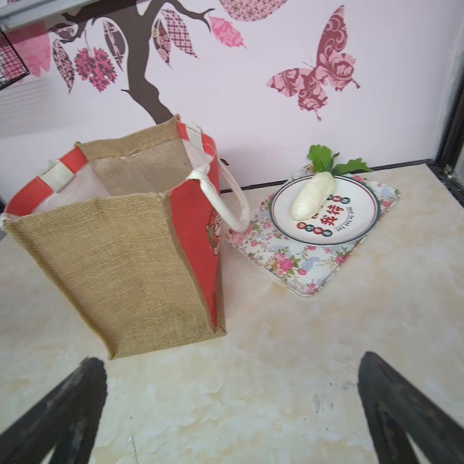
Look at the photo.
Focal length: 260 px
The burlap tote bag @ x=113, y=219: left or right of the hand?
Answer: Left.
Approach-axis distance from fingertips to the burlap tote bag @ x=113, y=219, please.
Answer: 193 mm.
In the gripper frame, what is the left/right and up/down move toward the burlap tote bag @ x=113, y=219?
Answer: Left: 131 mm, then down: 36 mm.
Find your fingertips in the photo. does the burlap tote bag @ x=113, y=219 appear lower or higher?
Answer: Higher.
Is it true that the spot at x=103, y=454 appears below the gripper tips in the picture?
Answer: Yes.
